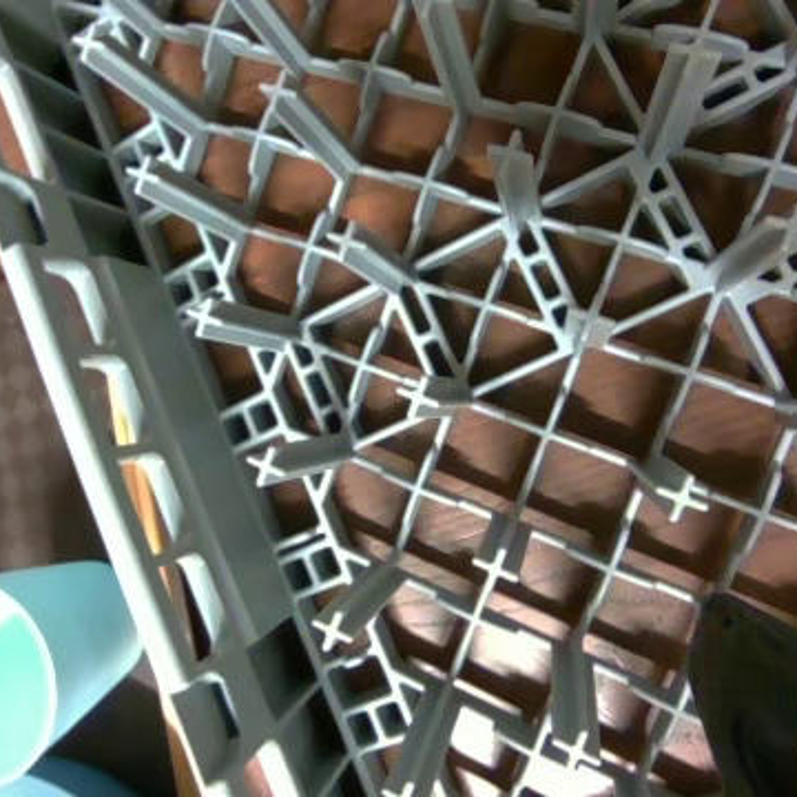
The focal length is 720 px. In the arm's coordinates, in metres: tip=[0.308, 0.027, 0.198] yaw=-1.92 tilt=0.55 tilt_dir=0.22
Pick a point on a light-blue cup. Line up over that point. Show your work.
Light-blue cup: pixel (45, 623)
Going straight down, the gripper lands at: (485, 499)
Error right in the picture ≈ -0.152 m
Error up in the picture ≈ -0.046 m
Picture right, in the arm's axes = (cos(yaw), sin(yaw)) = (cos(-1.92), sin(-1.92)) = (-0.342, -0.940)
Picture up, in the arm's axes = (-sin(yaw), cos(yaw)) = (0.940, -0.342)
Move = error right * picture right + error up * picture up = -0.152 * (-0.342, -0.940) + (-0.046) * (0.940, -0.342) = (0.009, 0.159) m
New position = tip + move = (0.308, 0.027) + (0.009, 0.159) = (0.317, 0.186) m
Length of the move = sqrt(0.009^2 + 0.159^2) = 0.159 m
Lined up before moving (within 0.02 m)? 0.159 >= 0.02, so no
